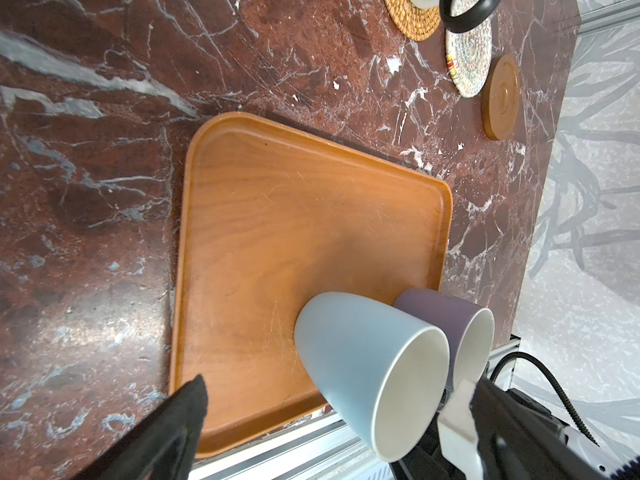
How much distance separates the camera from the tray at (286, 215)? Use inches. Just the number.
8.6
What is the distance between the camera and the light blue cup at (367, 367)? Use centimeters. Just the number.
16.1
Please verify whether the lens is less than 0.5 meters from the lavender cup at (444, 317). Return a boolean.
true
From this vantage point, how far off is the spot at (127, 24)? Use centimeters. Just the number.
14.9
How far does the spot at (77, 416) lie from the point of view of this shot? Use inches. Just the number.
6.5
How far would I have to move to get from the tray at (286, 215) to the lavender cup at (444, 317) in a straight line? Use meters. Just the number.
0.182
